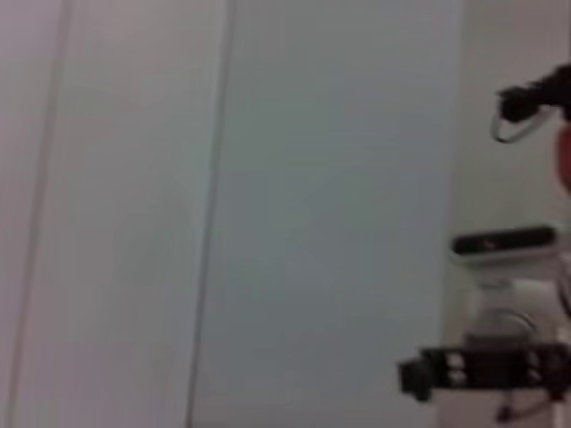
The camera sees the surface at (549, 51) at a depth of 1.783 m.
Of the surface at (135, 375) and the surface at (97, 102), nearest the camera position is the surface at (97, 102).
The direct distance between the surface at (311, 331) and the surface at (549, 51) works out to 1.422 m.
From the viewpoint of this photo, the surface at (422, 113) is 0.889 m away.
